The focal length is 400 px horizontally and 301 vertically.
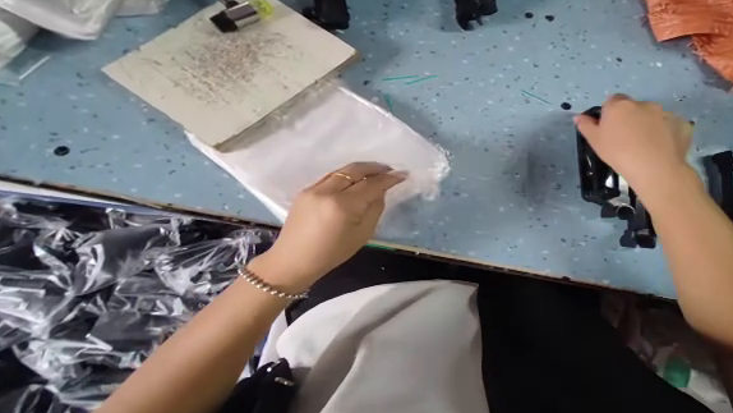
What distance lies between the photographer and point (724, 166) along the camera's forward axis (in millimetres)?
386

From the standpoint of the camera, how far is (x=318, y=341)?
47.9 cm

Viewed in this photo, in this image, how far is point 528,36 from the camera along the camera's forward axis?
1.375ft

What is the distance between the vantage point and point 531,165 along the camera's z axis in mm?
409

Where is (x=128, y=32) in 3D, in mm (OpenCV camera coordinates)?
(-247, -243, 443)

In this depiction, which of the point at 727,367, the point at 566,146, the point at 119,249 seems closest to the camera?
the point at 727,367

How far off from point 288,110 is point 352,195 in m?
0.171

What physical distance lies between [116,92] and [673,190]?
1.791 feet

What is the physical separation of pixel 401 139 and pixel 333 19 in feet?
0.582

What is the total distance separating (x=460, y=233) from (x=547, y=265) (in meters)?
0.100

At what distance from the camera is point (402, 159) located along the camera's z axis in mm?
402

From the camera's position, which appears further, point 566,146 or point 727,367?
point 566,146

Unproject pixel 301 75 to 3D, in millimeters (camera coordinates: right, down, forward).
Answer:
(-64, -175, 404)

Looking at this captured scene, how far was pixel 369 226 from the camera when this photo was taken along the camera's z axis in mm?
342

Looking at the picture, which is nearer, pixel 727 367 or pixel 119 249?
pixel 727 367

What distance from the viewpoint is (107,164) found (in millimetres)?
444

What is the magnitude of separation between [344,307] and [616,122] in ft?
1.266

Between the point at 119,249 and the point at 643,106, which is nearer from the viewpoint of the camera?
the point at 643,106

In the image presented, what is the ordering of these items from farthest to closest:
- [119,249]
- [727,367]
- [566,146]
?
1. [119,249]
2. [566,146]
3. [727,367]

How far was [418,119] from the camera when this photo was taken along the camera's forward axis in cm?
42.0

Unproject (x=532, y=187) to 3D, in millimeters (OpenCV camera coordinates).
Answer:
(179, -26, 410)

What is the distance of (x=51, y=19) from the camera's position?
396mm

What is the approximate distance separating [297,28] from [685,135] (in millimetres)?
400
